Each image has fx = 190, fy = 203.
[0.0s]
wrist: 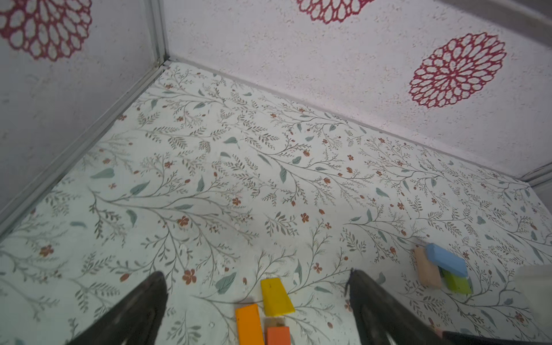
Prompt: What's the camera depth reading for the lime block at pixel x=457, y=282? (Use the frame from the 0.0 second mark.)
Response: 337 mm

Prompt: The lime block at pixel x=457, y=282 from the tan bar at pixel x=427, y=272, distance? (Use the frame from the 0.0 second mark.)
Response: 55 mm

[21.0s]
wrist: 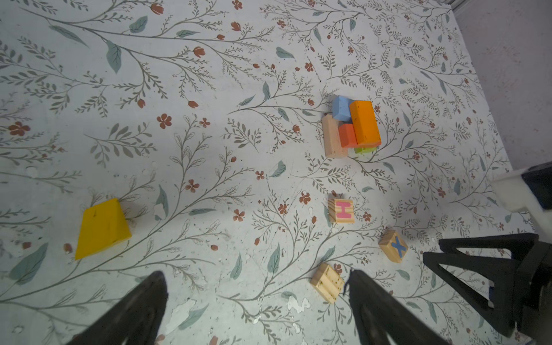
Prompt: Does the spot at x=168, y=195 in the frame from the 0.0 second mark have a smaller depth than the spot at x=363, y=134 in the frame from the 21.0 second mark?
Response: no

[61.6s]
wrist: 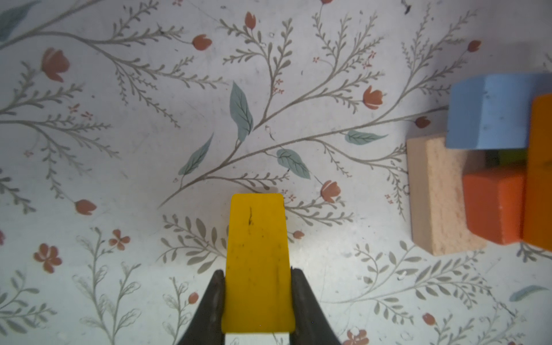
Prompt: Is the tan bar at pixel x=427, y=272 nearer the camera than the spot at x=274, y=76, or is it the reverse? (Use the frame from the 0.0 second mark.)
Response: the tan bar at pixel x=427, y=272

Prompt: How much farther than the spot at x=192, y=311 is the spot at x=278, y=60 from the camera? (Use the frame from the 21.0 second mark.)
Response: 105 mm

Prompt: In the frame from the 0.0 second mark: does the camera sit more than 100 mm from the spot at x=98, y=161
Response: yes

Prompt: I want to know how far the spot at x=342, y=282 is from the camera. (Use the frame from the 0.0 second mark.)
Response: 308 mm

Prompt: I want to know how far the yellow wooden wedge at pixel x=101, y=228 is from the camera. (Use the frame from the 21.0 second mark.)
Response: 167 mm

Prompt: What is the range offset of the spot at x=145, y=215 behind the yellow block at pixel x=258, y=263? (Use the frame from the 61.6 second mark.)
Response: 27 mm

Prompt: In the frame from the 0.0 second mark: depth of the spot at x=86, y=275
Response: 242 mm

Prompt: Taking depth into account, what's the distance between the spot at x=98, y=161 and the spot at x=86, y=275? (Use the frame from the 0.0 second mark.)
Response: 170 mm

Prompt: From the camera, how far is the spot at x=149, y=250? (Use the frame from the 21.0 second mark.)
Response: 197 mm

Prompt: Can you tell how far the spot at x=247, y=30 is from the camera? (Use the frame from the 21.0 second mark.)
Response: 297 mm

